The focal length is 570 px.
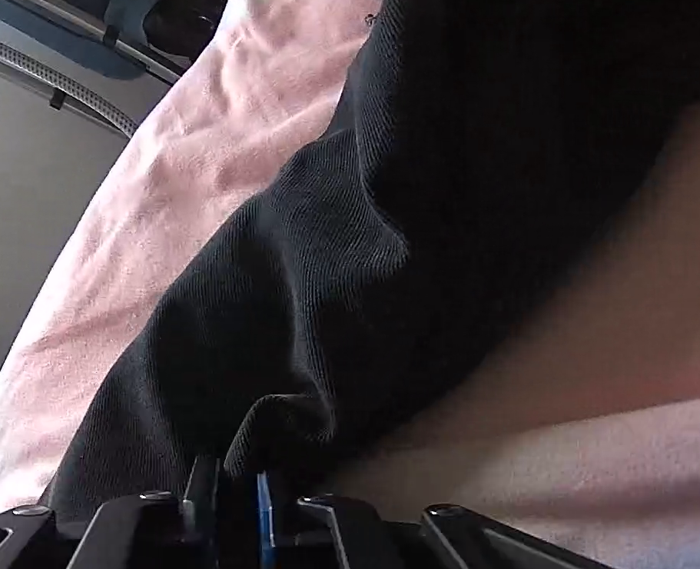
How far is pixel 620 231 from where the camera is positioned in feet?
0.429

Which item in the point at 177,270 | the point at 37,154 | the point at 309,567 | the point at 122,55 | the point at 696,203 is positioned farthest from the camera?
the point at 37,154

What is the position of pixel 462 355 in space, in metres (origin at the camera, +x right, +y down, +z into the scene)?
(0.028, 0.017, 0.138)

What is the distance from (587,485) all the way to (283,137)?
0.167 m

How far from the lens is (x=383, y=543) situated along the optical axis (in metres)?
0.081

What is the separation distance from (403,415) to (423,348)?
0.76 inches

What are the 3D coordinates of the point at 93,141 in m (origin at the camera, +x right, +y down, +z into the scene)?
(-0.625, -0.372, 1.315)

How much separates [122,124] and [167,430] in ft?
3.456

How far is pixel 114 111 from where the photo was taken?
3.429 ft

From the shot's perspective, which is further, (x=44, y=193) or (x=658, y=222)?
(x=44, y=193)

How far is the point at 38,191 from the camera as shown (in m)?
1.289

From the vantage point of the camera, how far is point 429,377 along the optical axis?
13.8cm

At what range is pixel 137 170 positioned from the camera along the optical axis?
275 mm

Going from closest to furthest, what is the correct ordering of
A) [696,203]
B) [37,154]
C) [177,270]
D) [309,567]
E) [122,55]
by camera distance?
1. [309,567]
2. [696,203]
3. [177,270]
4. [122,55]
5. [37,154]

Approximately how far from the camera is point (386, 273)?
130mm

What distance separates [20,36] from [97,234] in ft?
3.127

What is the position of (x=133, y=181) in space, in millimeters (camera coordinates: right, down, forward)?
(-107, -54, 273)

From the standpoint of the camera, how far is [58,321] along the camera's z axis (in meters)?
0.271

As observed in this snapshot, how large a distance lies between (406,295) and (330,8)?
0.167 meters

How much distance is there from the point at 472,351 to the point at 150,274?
157mm

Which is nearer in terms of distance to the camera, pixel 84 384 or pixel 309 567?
pixel 309 567

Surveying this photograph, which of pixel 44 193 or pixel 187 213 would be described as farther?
pixel 44 193

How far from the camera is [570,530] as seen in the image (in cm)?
11.6
